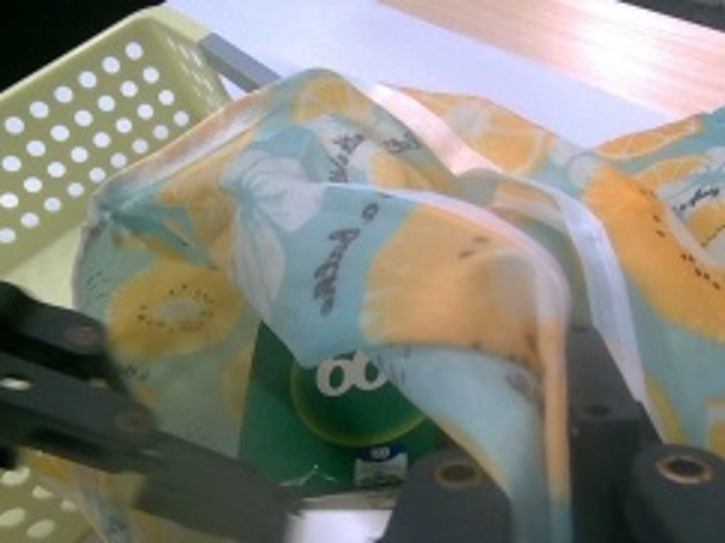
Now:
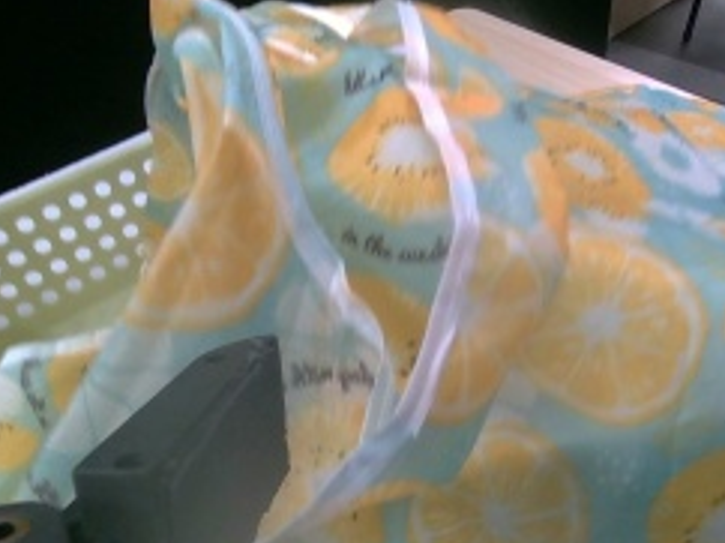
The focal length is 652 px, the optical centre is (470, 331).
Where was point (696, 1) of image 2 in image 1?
out of view
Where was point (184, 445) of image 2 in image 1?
on the gripper
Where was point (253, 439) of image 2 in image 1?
on the gripper
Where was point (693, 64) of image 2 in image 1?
out of view
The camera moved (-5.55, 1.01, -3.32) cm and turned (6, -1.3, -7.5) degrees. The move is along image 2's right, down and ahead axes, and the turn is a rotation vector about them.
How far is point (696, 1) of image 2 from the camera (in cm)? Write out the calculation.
Match in image 1: out of view, so can't triangulate
Depth by eye ~ 191.1 cm
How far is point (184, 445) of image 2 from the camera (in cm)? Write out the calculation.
Match in image 1: it moves with the camera, so can't triangulate
Depth by eye ~ 7.4 cm
